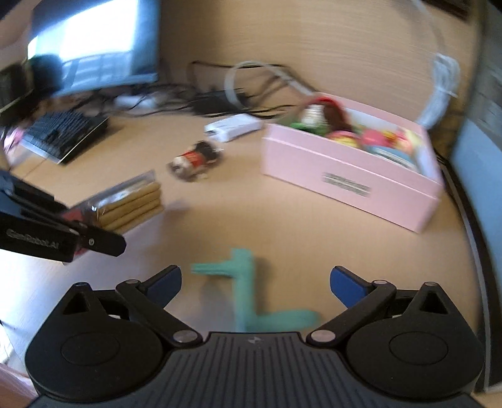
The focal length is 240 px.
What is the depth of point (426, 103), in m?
0.322
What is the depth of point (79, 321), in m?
0.052
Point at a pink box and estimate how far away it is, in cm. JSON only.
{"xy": [356, 177], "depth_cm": 23.2}
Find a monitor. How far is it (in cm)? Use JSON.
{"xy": [105, 43], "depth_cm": 34.4}
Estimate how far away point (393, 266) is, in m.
0.203
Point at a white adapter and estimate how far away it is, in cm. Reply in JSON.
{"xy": [223, 131], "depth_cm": 35.1}
